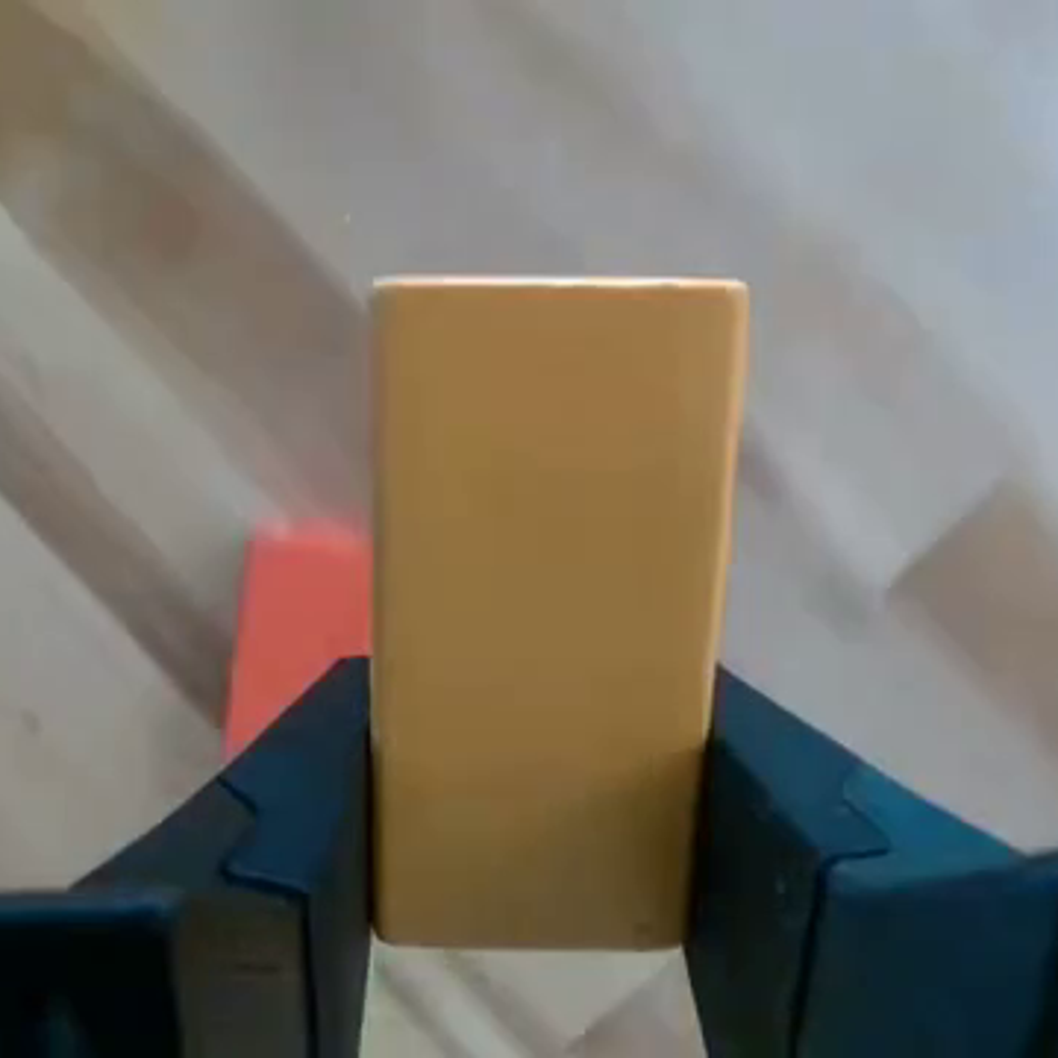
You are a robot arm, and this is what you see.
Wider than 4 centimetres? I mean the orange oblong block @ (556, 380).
no
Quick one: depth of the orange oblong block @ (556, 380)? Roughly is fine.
around 7 centimetres
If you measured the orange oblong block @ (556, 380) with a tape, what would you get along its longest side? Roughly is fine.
around 6 centimetres
